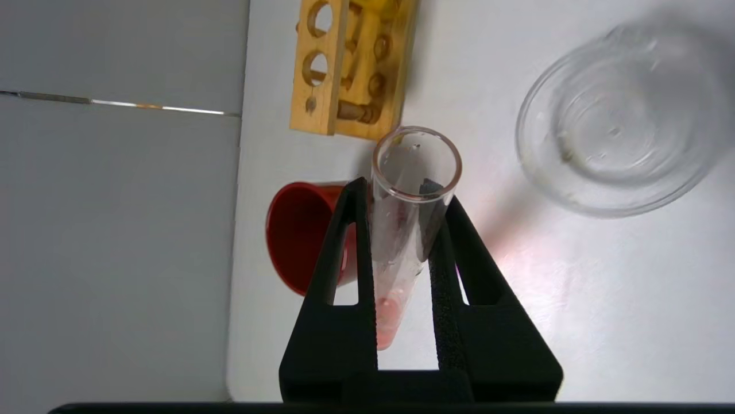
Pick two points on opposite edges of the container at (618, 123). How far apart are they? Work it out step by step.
True span ≈ 10.4 cm
Opposite edges: (587, 41), (673, 200)
Apparent span = √((673 − 587)² + (200 − 41)²) = 181 px
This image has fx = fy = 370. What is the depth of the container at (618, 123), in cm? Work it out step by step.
Distance = focal length × true span / apparent span = 370 × 10.4 / 181 = 21.3 cm
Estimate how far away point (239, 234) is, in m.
0.471
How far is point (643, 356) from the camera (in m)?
0.219
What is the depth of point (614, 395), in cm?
23.1
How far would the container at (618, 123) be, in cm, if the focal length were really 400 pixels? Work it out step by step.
Distance = focal length × true span / apparent span = 400 × 10.4 / 181 = 23.0 cm
